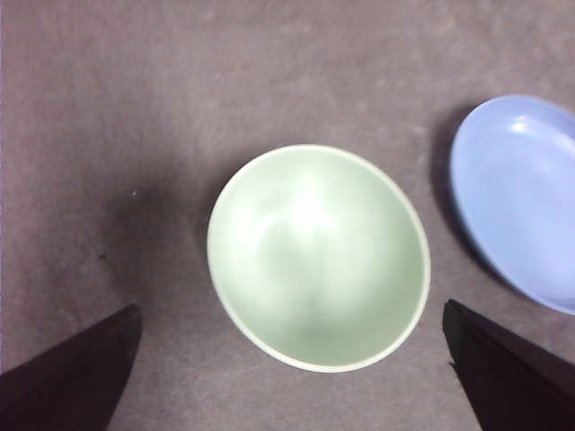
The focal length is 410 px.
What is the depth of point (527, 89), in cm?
43.0
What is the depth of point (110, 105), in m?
0.295
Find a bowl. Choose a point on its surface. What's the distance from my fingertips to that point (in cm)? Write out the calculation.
Where the fingertips would meet: pixel (297, 313), depth ≈ 12.3 cm
Bowl: pixel (319, 256), depth ≈ 29.3 cm
Forward = object depth - fingertip depth = 29.3 - 12.3 = 17.0 cm
Right of the fingertips ≈ 1.7 cm
Down from the fingertips ≈ -0.1 cm
Total distance = √(forward² + right² + down²) = √(17.0² + 1.7² + (-0.1)²) = 17.1 cm
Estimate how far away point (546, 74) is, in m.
0.447
